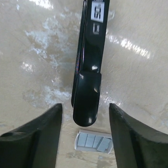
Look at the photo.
Seen from the camera, of point x=136, y=81 and the black stapler near x=89, y=63 the further one is point x=136, y=81.
Point x=4, y=121 has a depth from the camera of 23.2 centimetres.
The distance from point x=52, y=47 to the black stapler near x=89, y=63 is 6.8 centimetres.
The distance from the camera to point x=52, y=47 is 20.3 centimetres.
